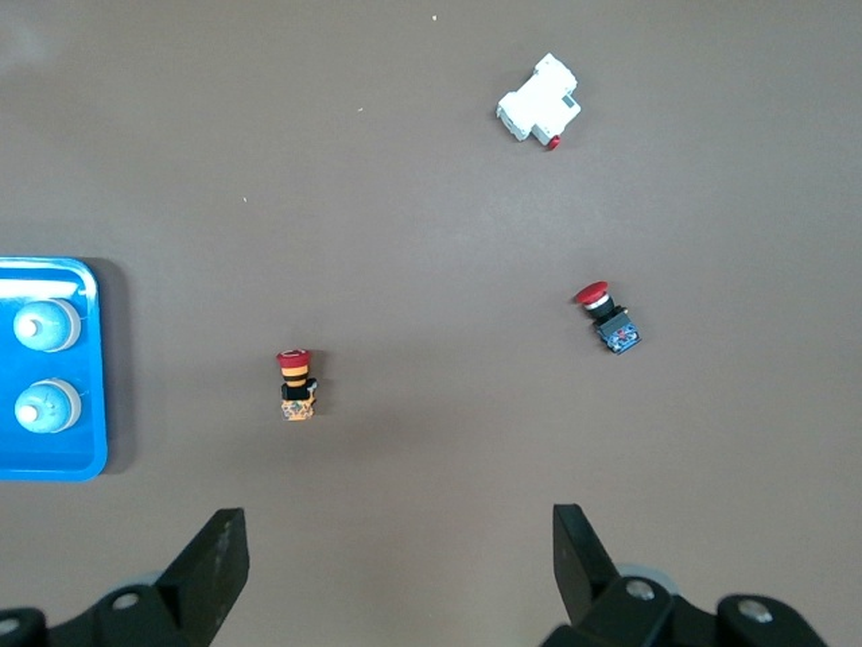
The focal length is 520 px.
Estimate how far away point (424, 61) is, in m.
0.573
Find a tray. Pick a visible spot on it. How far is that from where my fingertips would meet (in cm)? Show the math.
Where the fingertips would meet: pixel (399, 515), depth: about 16.4 cm
Tray: pixel (84, 364), depth: about 62.1 cm
Ahead = object depth - fingertip depth = 62.1 - 16.4 = 45.7 cm
Right of the fingertips: about -41.0 cm
Down from the fingertips: about -1.3 cm
Total distance = sqrt(ahead^2 + right^2 + down^2) = sqrt(45.7^2 + (-41.0)^2 + (-1.3)^2) = 61.4 cm
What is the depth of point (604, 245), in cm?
58.9
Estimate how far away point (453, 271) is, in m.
0.597
